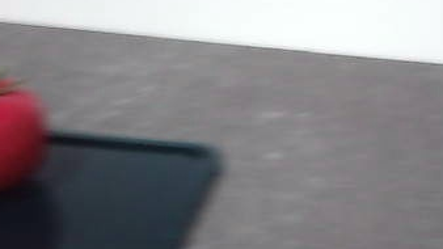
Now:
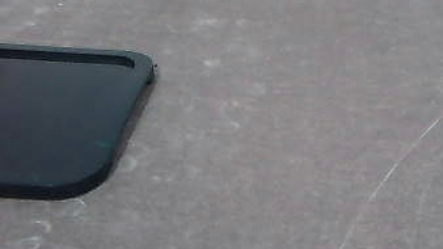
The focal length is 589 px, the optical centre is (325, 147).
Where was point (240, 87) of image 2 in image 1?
[297, 181]
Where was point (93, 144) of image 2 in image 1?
[160, 235]
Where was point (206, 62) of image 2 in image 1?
[268, 155]
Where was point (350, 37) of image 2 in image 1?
[404, 133]
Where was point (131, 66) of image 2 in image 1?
[199, 157]
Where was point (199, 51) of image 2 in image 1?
[261, 144]
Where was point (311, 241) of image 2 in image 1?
out of view
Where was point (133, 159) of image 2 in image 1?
out of view
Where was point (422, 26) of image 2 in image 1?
out of view
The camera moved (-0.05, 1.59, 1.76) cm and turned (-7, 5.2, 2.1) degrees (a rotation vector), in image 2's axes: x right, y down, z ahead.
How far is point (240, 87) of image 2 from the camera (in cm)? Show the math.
Match in image 1: (297, 181)
Lens distortion: small
With the camera's turn undone = (297, 181) rotated by (7, -5.2, -2.1) degrees = (243, 111)
Shift in y = 111 - 87 = 24 px
Pixels from centre = 111 - 147 = -36 px
Depth = (focal length × move down - pixels from centre × move ahead) / shift = (589 × 1.59 - (-36) × 1.76) / 24 = (936.51 - (-63.36)) / 24 = 999.87 / 24 = 41.7 cm
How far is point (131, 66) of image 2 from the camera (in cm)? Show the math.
Match in image 1: (199, 157)
Lens distortion: small
With the camera's turn undone = (199, 157) rotated by (7, -5.2, -2.1) degrees = (140, 90)
Shift in y = 90 - 66 = 24 px
Pixels from centre = 90 - 147 = -57 px
Depth = (focal length × move down - pixels from centre × move ahead) / shift = (589 × 1.59 - (-57) × 1.76) / 24 = (936.51 - (-100.32)) / 24 = 1036.83 / 24 = 43.2 cm
